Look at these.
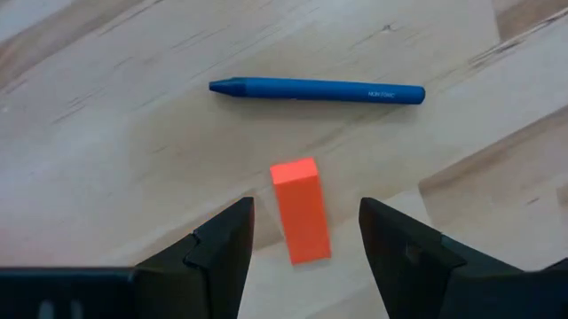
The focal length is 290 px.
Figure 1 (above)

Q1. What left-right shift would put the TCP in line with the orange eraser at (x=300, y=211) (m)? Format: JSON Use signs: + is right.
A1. {"right_m": -0.003}

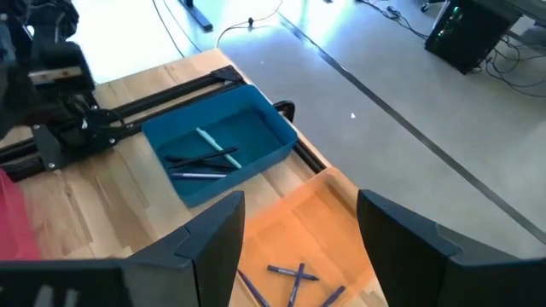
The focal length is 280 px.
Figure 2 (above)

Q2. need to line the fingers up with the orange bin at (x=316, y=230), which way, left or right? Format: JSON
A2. {"answer": "right"}

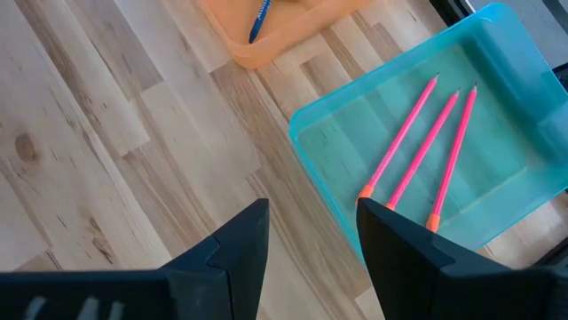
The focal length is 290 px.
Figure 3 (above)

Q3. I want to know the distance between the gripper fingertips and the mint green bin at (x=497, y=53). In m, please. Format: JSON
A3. {"answer_m": 0.328}

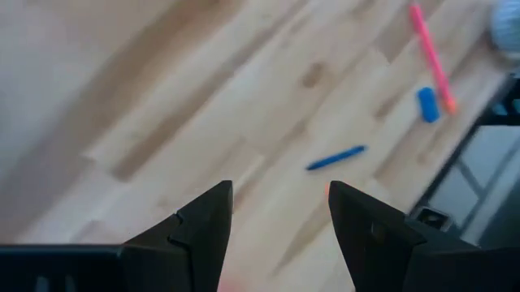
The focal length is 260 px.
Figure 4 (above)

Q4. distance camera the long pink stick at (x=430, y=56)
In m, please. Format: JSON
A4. {"answer_m": 0.376}

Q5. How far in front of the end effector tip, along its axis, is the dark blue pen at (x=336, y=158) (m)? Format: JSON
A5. {"answer_m": 0.209}

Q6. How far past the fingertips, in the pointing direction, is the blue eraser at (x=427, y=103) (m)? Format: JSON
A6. {"answer_m": 0.280}

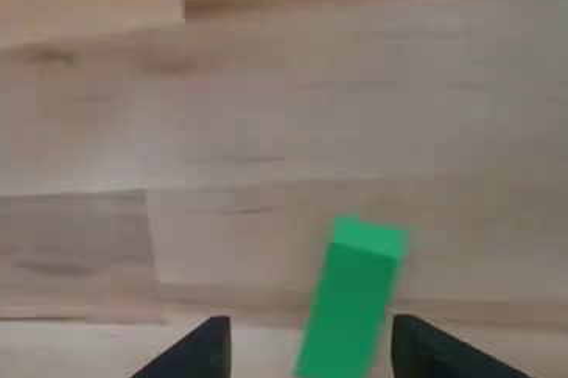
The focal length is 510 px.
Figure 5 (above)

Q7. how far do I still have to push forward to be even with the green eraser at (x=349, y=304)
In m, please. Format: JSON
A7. {"answer_m": 0.030}

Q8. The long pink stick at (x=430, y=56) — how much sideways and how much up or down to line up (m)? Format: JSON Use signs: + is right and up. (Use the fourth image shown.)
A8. {"right_m": 0.232, "up_m": 0.052}

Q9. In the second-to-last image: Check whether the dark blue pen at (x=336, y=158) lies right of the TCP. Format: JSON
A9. {"answer": true}

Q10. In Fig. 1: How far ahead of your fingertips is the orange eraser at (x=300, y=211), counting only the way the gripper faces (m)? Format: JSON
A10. {"answer_m": 0.022}

